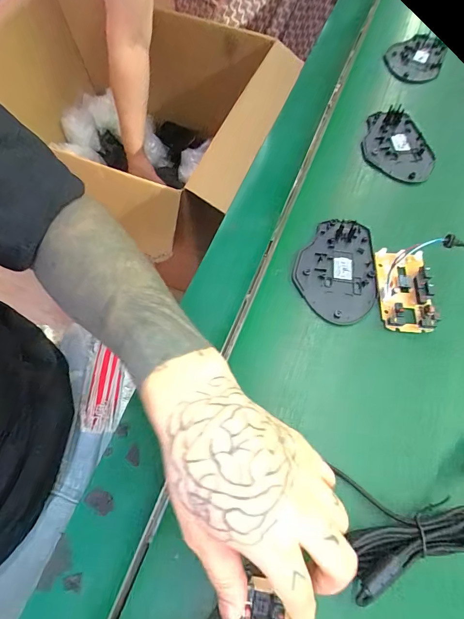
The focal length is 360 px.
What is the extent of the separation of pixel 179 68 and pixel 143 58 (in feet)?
0.302

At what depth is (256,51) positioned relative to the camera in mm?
656

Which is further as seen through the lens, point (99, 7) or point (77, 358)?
point (99, 7)

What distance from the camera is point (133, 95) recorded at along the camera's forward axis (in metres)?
0.786

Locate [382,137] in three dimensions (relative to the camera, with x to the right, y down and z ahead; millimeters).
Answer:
(175, -199, 414)

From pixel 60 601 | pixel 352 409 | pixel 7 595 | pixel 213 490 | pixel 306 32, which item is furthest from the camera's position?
pixel 306 32

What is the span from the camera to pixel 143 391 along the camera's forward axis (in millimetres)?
199

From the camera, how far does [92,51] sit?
2.670 feet

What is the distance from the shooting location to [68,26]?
0.843 m

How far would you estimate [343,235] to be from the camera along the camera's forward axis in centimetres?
34.7

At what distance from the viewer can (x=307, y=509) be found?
188 millimetres

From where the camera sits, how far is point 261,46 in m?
0.652

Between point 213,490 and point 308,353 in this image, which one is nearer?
point 213,490

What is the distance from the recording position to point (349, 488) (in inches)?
9.91

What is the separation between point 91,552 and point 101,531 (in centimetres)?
1.2

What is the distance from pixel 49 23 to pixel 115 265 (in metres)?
1.002

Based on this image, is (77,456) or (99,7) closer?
(77,456)

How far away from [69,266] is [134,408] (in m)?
0.114

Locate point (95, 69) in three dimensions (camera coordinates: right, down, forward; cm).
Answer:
(-32.7, -57.4, 85.8)

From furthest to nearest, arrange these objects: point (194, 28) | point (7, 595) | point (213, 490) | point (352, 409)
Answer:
point (194, 28) → point (7, 595) → point (352, 409) → point (213, 490)

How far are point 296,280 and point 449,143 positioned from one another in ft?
1.254

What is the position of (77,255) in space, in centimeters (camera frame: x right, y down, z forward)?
(-10.9, -3.8, 25.2)

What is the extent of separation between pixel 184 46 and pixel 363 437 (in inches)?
31.14
